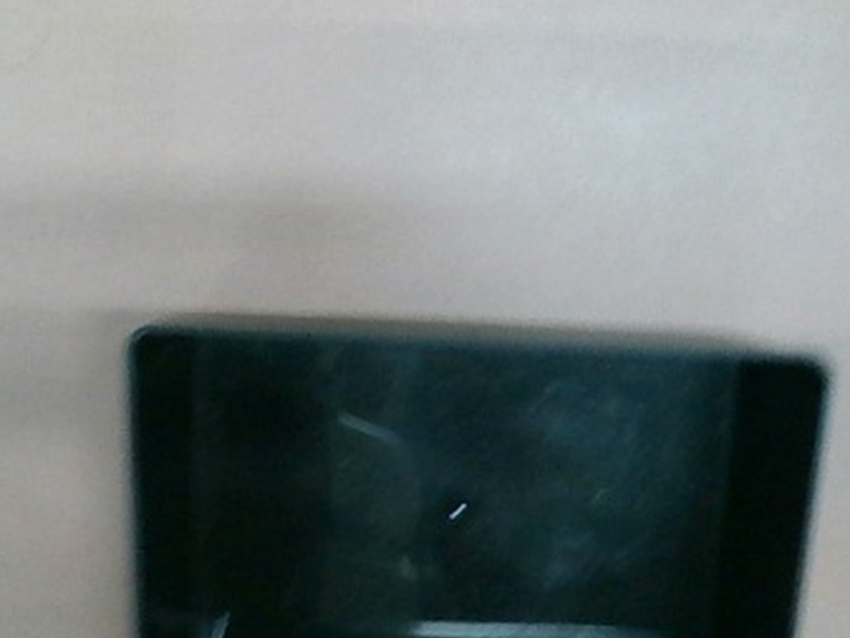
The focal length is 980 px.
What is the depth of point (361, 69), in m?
0.51
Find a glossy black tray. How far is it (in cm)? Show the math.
Location: (430, 551)
Edges: (137, 552), (797, 577)
Size in the image = sqrt((797 - 137)^2 + (577 - 552)^2) = 660 px
Real size: about 36.0 cm
Depth = focal length * real size / size in the image = 980 * 36.0 / 660 = 53.5 cm
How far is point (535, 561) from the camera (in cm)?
54.5
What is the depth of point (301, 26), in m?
0.50
